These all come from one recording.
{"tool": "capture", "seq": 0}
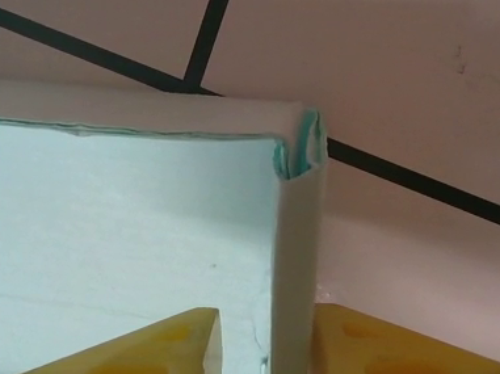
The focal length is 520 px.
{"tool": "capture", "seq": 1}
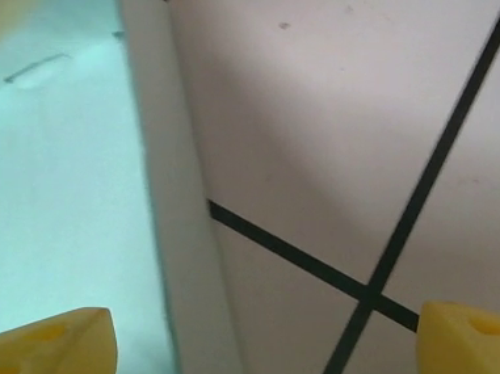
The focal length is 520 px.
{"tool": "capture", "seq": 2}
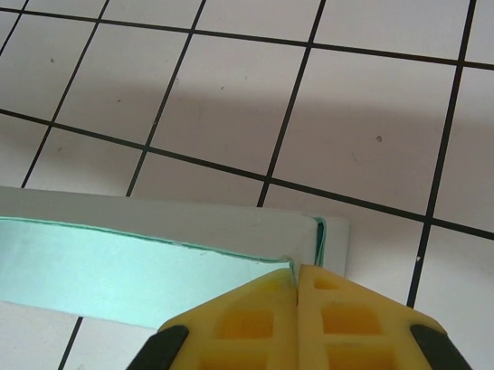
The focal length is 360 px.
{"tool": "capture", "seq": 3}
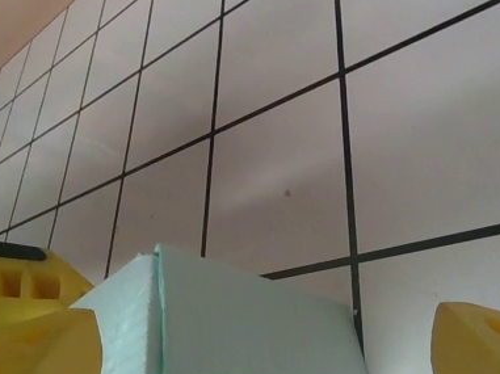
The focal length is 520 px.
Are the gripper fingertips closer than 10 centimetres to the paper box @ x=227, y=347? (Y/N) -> Y
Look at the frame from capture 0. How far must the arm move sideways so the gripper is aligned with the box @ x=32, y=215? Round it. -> left 5 centimetres
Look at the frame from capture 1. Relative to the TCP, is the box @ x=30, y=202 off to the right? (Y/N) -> N
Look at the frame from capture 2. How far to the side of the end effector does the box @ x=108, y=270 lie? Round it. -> left 6 centimetres
